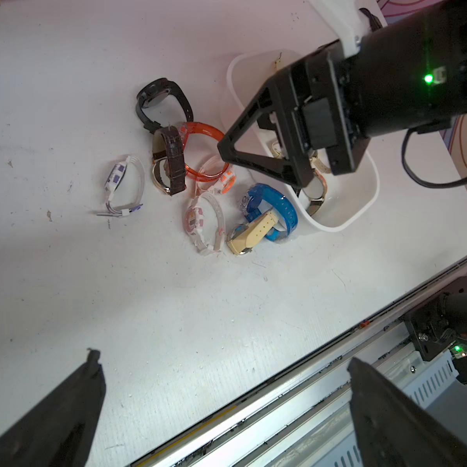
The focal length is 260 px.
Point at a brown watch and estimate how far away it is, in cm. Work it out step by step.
Location: (168, 141)
Edges: (167, 126), (170, 195)
Span in the image = √((170 − 167)² + (195 − 126)²) = 69 px
Actual span ≈ 7.2 cm
Depth = focal length × actual span ÷ span in the image = 260 × 7.2 ÷ 69 = 27.1 cm
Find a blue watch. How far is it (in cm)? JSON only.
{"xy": [262, 192], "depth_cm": 31.5}
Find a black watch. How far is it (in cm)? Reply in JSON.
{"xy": [163, 88], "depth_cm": 30.2}
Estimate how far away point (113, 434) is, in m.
0.240
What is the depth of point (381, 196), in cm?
46.4
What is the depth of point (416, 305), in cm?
42.2
